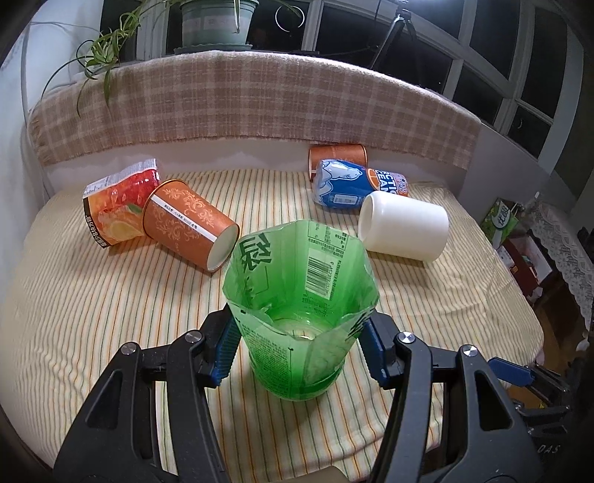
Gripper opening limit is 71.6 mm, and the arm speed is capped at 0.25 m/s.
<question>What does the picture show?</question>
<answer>It shows a black gripper over a striped cloth with several colourful containers, in front of a plaid-covered ledge and dark windows.</answer>
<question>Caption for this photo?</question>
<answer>A gripper reaches around a container on a striped cloth scattered with cups and packaging.</answer>
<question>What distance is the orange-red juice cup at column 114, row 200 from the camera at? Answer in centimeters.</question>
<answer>17 cm</answer>
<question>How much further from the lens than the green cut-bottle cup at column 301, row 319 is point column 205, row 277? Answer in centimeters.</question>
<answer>6 cm</answer>
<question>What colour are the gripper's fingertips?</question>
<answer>The gripper's fingertips are blue.</answer>
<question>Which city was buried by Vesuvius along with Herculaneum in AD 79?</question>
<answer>Pompeii</answer>
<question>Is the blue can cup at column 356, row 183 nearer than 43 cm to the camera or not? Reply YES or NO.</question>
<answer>YES</answer>
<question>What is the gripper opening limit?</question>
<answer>The gripper opening limit is 71.6 mm.</answer>
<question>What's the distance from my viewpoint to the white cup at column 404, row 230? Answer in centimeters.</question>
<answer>22 cm</answer>
